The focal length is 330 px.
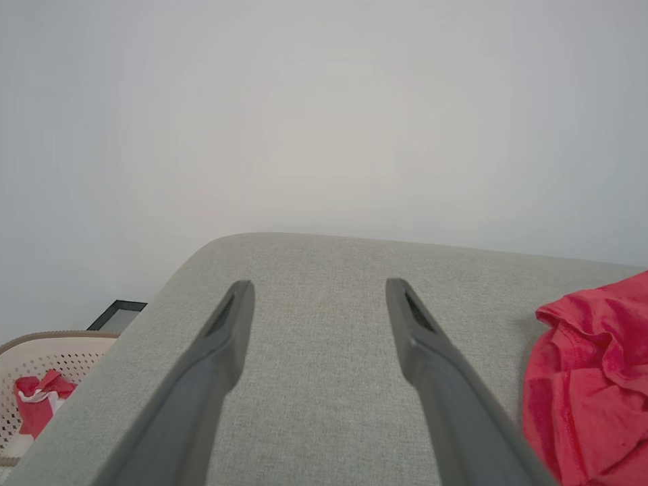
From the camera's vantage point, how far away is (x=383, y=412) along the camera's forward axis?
0.860 ft

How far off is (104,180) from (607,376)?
0.829m

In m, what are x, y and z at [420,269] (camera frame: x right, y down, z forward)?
(0.123, 0.034, 0.424)

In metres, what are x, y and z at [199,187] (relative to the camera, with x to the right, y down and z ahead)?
(-0.253, -0.112, 0.669)

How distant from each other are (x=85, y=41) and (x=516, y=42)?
2.279 ft

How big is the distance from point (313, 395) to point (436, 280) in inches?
8.20

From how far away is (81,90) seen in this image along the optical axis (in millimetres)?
573

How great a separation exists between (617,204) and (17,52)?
1.103 meters

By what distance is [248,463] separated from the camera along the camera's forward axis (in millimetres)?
237

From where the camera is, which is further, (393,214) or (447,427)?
(393,214)

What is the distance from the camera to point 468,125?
55.0cm

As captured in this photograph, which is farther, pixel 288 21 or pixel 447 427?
pixel 288 21

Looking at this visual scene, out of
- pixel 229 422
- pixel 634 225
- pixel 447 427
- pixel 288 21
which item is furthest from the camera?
pixel 634 225

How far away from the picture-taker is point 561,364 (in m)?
0.256

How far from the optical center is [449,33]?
0.484m

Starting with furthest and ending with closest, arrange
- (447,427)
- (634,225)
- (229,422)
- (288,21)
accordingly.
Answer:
(634,225) → (288,21) → (229,422) → (447,427)

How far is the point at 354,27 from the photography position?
49.3cm

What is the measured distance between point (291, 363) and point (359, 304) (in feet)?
0.334

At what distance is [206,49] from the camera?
530 millimetres

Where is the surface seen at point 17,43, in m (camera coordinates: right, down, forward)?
(-0.516, -0.336, 0.519)

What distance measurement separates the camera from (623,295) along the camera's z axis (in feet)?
0.896

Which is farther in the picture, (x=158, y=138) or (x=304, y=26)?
(x=158, y=138)

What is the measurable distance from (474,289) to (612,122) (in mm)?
425
